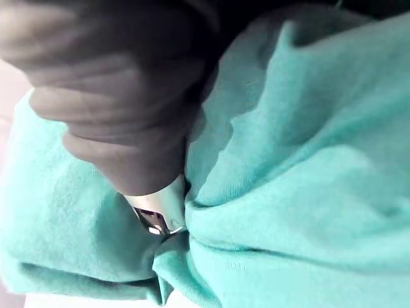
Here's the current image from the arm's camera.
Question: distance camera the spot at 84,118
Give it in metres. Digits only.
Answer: 0.046

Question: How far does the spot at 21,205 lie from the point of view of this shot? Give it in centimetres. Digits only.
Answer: 7.1

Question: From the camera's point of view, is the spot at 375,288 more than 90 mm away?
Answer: No

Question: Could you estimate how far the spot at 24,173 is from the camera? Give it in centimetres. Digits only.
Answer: 7.4

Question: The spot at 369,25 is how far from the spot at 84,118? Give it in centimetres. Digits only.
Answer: 6.8

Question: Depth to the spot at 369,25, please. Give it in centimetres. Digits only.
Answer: 4.5

